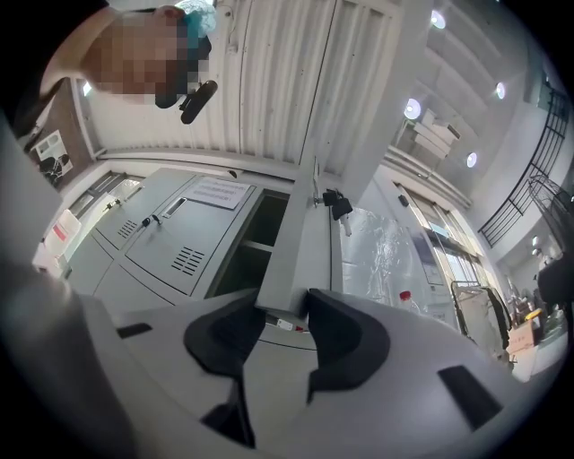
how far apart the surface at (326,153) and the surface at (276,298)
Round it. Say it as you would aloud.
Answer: One hundred fifty-five centimetres.
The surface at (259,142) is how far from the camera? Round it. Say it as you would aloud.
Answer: One hundred thirty-six centimetres.
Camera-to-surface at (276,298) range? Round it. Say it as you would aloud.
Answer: Eight centimetres.
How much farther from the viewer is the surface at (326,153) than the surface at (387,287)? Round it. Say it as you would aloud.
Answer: Ninety-four centimetres.
